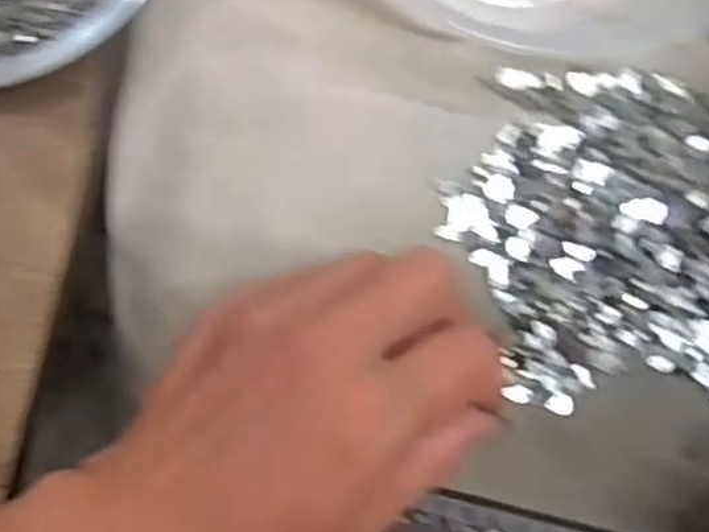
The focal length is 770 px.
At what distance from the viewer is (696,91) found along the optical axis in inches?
10.41

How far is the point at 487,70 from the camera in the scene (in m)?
0.263

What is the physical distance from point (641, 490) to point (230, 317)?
0.137 m

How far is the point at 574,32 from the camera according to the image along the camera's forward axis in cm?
26.4

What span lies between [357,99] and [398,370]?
9.6cm

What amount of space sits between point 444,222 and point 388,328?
0.055 metres

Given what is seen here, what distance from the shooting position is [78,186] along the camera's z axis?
0.229 m

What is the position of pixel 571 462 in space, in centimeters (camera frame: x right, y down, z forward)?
(6.3, 5.8, 26.1)

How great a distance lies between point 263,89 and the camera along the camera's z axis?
0.826 ft

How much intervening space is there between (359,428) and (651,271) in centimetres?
11.2

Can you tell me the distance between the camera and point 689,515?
263 millimetres

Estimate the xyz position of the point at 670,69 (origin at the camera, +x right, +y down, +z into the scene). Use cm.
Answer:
(10.0, -6.5, 26.5)

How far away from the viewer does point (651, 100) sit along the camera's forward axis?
0.870 feet

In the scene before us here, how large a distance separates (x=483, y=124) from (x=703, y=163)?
0.212ft

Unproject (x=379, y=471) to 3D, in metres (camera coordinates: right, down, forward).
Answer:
(0.004, 0.049, 0.202)

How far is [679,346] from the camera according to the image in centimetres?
25.8

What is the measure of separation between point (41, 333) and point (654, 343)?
0.187 meters

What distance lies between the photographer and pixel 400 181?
0.844 feet
